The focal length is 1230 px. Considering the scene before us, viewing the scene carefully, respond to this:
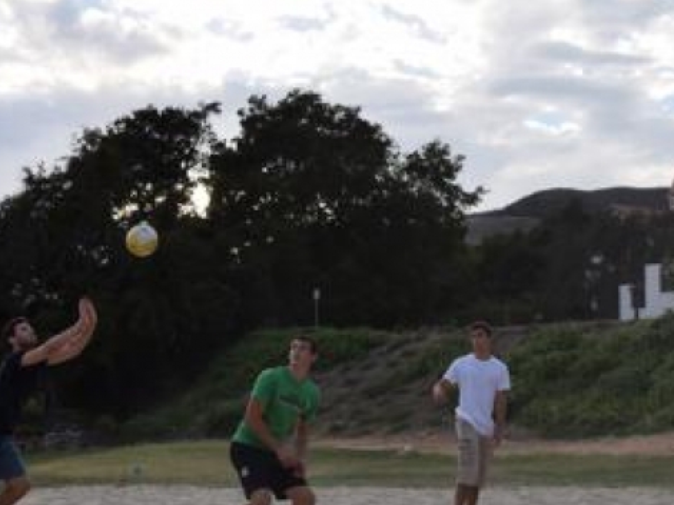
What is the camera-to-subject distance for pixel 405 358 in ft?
122

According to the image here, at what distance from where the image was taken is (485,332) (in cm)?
1180

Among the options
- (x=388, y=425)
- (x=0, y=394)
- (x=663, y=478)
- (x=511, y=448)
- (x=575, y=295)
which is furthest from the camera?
(x=575, y=295)

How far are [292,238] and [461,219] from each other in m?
10.7

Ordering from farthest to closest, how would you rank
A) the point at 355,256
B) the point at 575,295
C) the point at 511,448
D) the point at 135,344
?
the point at 575,295 → the point at 355,256 → the point at 135,344 → the point at 511,448

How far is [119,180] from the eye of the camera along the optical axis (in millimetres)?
44699

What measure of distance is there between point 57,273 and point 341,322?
1367 cm

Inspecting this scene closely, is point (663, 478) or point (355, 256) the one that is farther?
point (355, 256)

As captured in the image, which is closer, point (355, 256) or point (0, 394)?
point (0, 394)

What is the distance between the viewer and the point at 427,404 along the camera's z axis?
108 ft

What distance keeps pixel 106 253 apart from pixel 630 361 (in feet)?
65.4

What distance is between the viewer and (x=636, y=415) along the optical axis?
28027 millimetres

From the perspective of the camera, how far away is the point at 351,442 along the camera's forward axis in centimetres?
3016

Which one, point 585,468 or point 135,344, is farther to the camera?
point 135,344

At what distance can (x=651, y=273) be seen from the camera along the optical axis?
39904mm

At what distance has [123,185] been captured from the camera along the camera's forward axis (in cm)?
4499

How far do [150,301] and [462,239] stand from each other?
810 inches

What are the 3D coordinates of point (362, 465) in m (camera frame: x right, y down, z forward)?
(0.45, 3.79, 21.93)

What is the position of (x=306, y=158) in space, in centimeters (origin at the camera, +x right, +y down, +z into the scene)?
(-131, -408, 5319)

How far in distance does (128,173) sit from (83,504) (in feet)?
107

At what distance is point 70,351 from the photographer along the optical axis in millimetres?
9621

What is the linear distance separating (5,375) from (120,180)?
1413 inches

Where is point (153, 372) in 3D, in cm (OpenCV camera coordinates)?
(-673, 442, 4484)
